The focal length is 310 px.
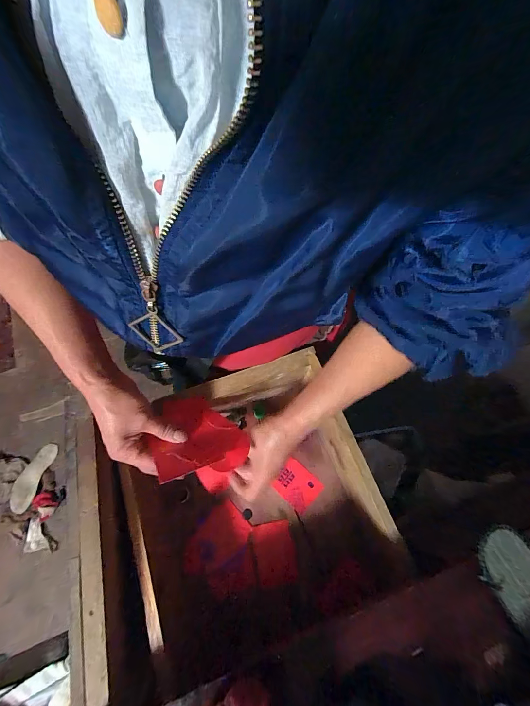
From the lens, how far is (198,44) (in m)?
0.10

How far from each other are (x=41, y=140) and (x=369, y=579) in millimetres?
530

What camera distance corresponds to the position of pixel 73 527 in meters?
1.04

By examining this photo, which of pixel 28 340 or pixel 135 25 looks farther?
pixel 28 340

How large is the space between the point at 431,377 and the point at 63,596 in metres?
1.23

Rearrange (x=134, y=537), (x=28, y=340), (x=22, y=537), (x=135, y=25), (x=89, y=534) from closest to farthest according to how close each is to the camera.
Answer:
(x=135, y=25), (x=89, y=534), (x=134, y=537), (x=22, y=537), (x=28, y=340)

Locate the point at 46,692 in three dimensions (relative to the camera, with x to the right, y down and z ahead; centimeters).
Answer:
(-27.5, 42.8, 39.0)

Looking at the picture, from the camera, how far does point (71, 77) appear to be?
0.393ft

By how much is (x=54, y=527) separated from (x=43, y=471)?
187 millimetres

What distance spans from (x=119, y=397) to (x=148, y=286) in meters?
0.18

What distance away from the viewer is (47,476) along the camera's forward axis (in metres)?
1.05

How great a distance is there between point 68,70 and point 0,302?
4.693ft

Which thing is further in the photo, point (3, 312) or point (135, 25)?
point (3, 312)

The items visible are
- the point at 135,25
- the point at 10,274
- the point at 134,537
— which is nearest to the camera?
the point at 135,25

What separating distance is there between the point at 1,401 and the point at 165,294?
1.25 m

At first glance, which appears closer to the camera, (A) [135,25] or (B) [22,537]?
(A) [135,25]

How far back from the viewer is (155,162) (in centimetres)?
14.6

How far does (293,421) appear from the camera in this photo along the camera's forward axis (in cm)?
35.6

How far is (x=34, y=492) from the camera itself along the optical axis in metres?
1.02

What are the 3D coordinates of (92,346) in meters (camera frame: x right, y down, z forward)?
(-0.178, -0.006, 0.318)

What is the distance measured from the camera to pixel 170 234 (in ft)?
0.51

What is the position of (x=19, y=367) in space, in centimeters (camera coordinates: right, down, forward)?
(-89.6, 5.4, 112.4)

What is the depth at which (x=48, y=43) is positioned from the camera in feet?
0.38
